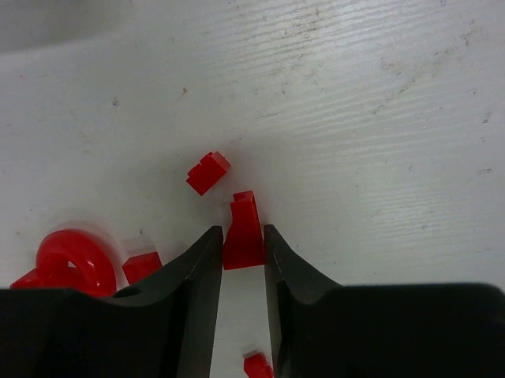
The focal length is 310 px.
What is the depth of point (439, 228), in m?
0.150
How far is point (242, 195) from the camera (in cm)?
14.7
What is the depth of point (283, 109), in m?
0.139
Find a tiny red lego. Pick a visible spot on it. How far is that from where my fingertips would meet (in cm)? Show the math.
Where the fingertips would meet: at (243, 231), depth ≈ 14.9 cm
Tiny red lego: at (137, 267), depth ≈ 15.5 cm
Forward = object depth − fingertip depth = 15.5 − 14.9 = 0.6 cm
Right of the fingertips ≈ -5.3 cm
Down from the fingertips ≈ 1.9 cm
Distance = √(forward² + right² + down²) = √(0.6² + (-5.3)² + 1.9²) = 5.7 cm
